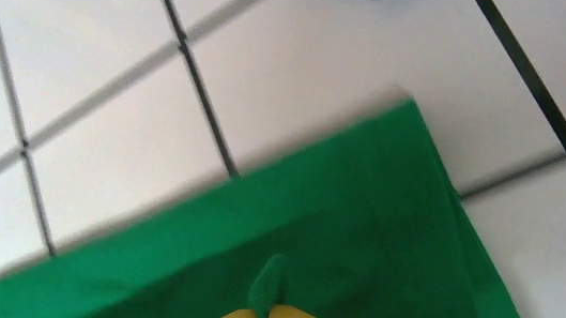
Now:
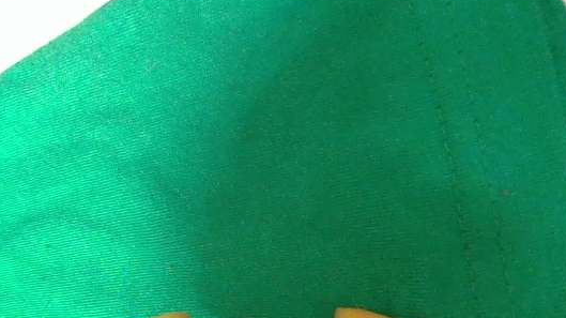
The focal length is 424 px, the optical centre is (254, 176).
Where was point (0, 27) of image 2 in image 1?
[65, 150]
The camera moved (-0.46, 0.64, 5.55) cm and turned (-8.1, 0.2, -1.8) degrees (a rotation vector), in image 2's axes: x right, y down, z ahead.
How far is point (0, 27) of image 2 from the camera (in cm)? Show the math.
Same point in image 1: (65, 150)
Lens distortion: small
Without the rotation = (65, 150) rotated by (8.1, -0.2, 1.8) degrees = (61, 83)
Disparity in x = 61 - 0 = 61 px
Pixels from centre = 61 - 254 = -193 px
Depth = (focal length * move right - pixels from centre * move ahead) / disparity = (424 * (-0.46) - (-193) * 5.55) / 61 = (-195.04 - (-1071.15)) / 61 = 876.11 / 61 = 14.4 cm
